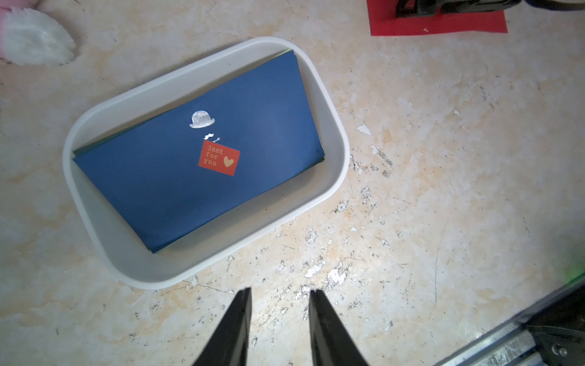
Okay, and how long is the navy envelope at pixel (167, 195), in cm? Estimated 21 cm.
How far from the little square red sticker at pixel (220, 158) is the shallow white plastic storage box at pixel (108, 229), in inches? Somewhere around 5 in.
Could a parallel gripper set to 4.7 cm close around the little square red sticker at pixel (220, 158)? Yes.
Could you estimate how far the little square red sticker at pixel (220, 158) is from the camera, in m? About 0.21 m.
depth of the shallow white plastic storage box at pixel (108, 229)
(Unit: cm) Around 18 cm.
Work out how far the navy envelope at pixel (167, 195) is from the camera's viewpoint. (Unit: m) Around 0.20 m.
